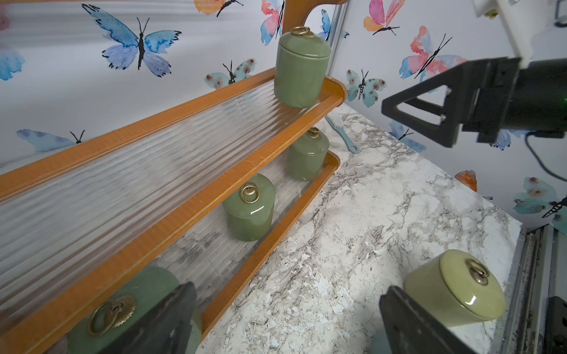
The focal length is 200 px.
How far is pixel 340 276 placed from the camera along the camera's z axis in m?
0.318

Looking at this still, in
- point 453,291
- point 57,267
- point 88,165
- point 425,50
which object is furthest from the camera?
point 425,50

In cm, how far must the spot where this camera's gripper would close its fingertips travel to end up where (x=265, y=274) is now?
22.5

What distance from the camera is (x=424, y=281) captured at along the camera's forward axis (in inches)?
11.21

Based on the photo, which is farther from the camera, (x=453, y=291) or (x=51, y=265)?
(x=453, y=291)

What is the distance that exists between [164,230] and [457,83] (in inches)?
10.08

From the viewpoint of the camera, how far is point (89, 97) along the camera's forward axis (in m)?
0.358

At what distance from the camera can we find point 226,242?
1.044 ft

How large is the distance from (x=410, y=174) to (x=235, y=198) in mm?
454

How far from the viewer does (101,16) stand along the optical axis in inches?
12.22

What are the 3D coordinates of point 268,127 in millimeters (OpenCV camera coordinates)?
(-24, -67, 270)

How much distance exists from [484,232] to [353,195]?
11.28 inches

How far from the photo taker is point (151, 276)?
180 millimetres

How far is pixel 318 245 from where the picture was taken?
344 millimetres

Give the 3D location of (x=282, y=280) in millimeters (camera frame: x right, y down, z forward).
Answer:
(-6, 142, 300)

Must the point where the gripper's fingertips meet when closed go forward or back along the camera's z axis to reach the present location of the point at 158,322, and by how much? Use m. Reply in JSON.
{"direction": "back", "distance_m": 0.027}

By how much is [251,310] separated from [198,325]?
7.8 cm

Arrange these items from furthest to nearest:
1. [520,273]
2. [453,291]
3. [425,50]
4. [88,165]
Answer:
[425,50], [520,273], [453,291], [88,165]

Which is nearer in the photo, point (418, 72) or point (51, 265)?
point (51, 265)

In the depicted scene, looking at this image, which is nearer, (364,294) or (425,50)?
(364,294)

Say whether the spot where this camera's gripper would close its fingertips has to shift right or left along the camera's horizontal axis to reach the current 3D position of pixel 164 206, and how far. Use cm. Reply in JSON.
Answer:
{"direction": "left", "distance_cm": 10.9}

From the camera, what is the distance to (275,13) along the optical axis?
1.655 feet

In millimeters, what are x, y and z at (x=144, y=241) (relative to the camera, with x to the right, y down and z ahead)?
(-108, 44, 152)

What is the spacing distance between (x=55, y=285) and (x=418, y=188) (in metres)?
0.582

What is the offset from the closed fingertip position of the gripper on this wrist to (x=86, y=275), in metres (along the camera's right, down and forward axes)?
(-0.135, 0.010, 0.038)

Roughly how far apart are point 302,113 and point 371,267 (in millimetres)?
263

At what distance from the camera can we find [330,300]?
0.294 metres
